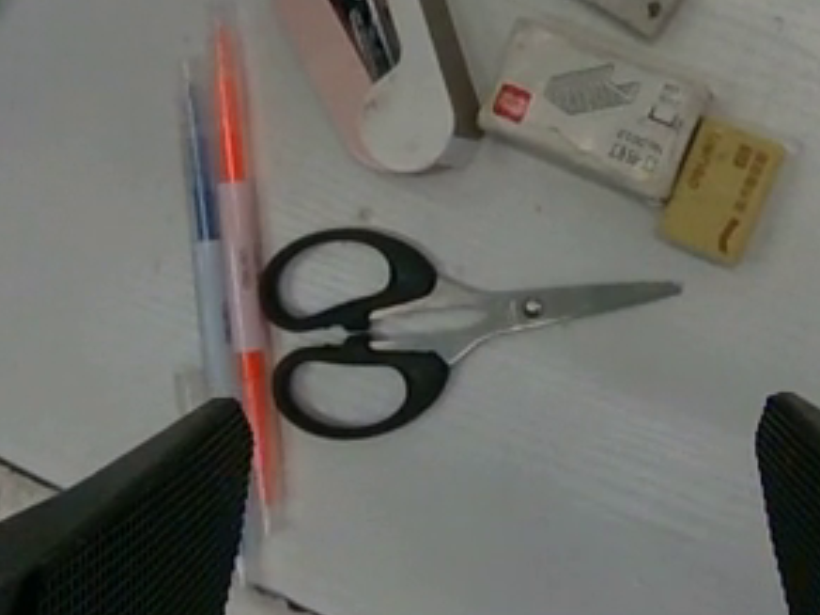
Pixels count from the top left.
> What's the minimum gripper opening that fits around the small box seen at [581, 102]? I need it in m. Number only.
0.032
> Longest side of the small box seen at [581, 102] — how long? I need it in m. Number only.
0.051
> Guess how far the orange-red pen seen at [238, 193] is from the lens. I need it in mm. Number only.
315
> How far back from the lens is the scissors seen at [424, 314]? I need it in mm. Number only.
307
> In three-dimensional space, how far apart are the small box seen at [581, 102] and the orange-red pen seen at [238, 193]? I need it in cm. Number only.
10.4
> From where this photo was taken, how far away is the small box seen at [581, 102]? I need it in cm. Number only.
28.0
